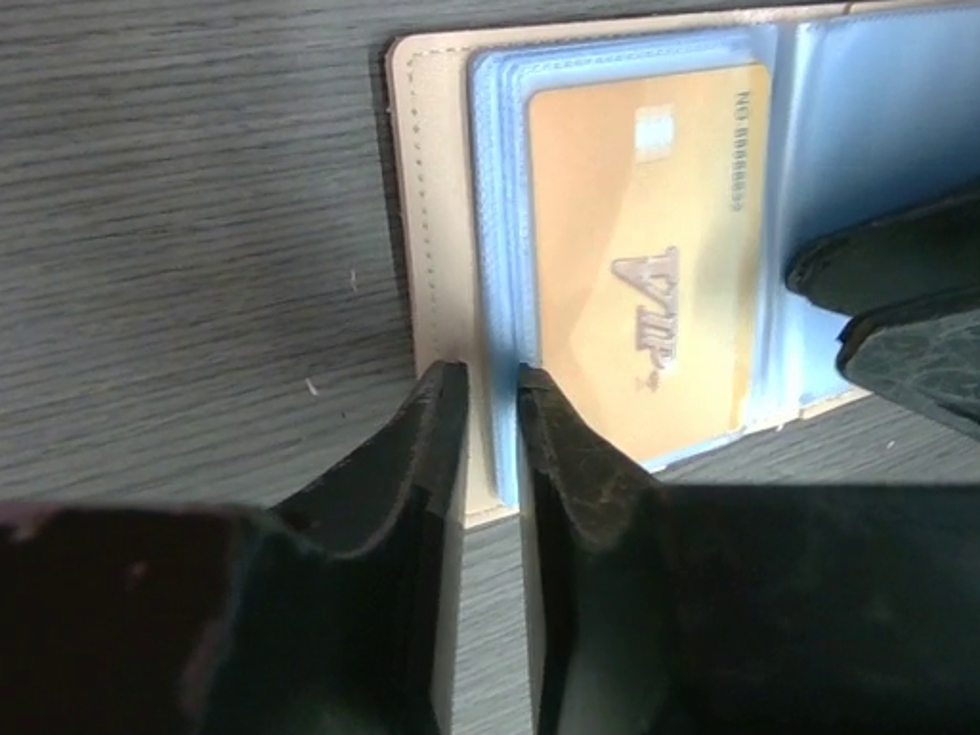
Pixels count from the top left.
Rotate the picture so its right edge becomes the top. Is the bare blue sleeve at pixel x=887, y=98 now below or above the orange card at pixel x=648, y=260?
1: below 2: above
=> 2
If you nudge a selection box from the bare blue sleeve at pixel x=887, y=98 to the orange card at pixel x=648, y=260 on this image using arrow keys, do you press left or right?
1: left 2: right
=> 1
